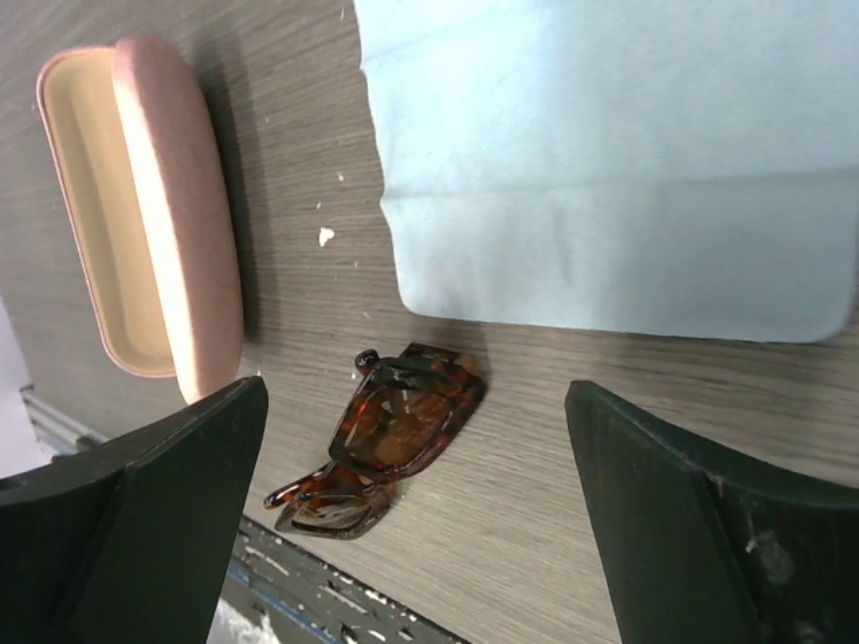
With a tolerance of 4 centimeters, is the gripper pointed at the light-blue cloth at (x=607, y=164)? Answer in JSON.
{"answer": false}
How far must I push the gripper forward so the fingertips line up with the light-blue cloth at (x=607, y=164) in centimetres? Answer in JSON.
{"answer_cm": 4.2}
